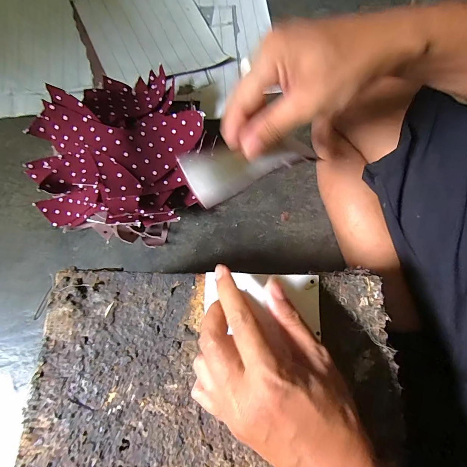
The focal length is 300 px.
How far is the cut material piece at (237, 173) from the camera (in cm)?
26.6
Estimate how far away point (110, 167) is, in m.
0.376
